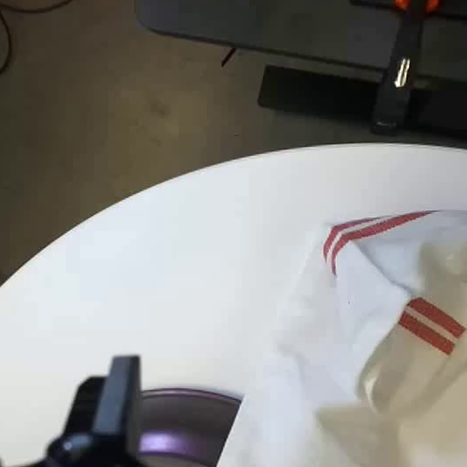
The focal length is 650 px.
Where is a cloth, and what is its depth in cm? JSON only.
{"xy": [382, 320], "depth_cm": 43.6}
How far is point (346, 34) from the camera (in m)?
0.50
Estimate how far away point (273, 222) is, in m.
0.53
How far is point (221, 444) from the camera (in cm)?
50.6
